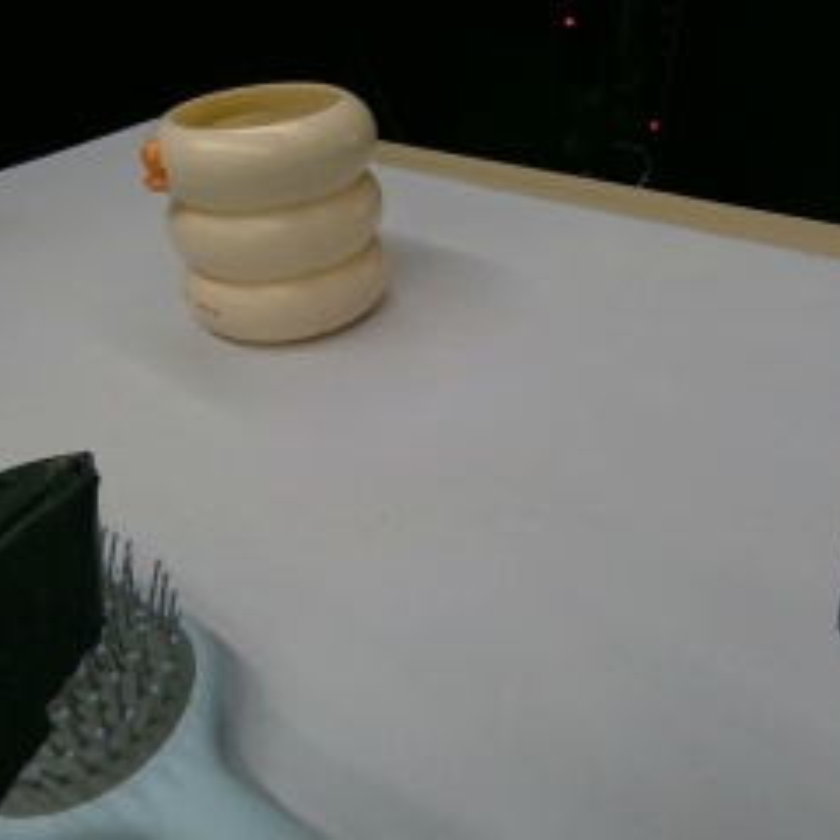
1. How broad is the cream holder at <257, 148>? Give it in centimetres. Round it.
9
